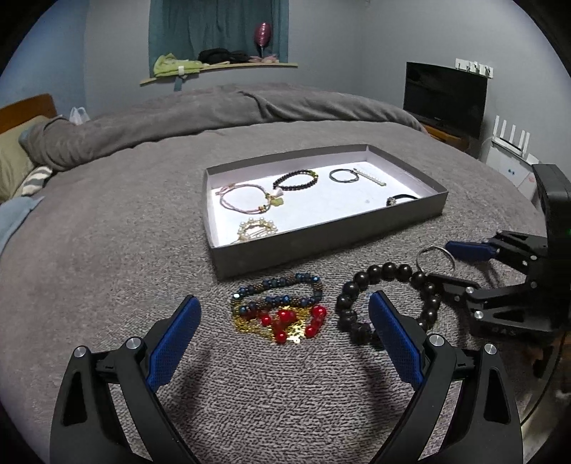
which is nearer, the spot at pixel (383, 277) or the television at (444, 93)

spot at pixel (383, 277)

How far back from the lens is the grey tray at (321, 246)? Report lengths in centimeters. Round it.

19

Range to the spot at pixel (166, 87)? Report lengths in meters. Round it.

1.54

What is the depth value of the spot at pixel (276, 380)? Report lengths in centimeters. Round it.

11

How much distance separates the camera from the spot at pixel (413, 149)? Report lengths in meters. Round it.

0.50

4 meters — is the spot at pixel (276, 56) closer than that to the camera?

yes

